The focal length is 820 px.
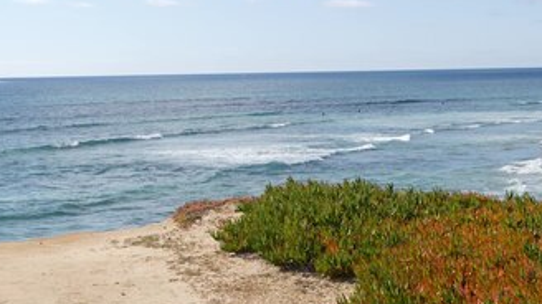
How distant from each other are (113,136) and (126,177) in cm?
3033

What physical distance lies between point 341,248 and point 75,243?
27.1 feet

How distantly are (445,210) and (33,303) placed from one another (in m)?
8.34

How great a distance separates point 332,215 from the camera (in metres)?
17.3

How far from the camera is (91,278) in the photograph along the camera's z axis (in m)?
16.6

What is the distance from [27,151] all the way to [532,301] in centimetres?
5926

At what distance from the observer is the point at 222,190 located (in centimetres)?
4408

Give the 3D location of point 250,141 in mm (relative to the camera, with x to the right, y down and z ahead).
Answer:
(-1731, -936, 71007)

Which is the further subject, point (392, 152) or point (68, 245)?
point (392, 152)

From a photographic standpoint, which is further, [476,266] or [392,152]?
[392,152]

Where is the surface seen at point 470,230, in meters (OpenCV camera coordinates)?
(3.66, 1.45, 14.81)

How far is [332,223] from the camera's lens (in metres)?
17.0

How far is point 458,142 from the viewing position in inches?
2532

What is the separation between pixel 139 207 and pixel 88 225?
3975 mm

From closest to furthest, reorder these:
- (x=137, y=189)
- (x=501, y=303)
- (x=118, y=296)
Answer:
(x=501, y=303) → (x=118, y=296) → (x=137, y=189)

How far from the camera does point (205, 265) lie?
1703 cm

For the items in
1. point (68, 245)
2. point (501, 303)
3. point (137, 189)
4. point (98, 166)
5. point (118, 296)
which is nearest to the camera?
point (501, 303)

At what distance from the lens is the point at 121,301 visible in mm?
14794

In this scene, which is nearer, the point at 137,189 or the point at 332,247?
the point at 332,247

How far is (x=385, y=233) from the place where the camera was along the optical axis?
15.7 meters

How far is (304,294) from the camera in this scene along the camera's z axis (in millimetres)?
14556

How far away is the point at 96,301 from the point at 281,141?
55691mm

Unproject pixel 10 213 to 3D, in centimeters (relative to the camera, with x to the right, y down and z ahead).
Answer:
(-1178, 279, 3895)
